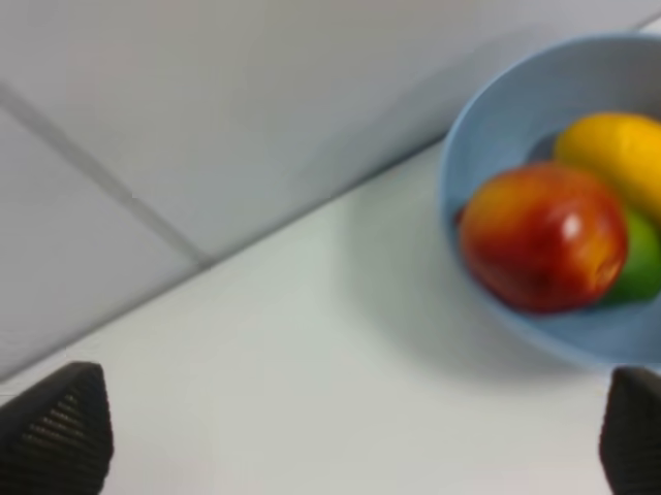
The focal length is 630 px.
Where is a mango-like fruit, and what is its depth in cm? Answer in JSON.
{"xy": [542, 229], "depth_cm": 29.6}
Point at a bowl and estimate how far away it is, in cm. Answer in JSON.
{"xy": [508, 128], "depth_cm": 41.8}
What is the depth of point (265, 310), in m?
0.408
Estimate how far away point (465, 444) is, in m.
0.356
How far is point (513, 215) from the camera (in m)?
0.304
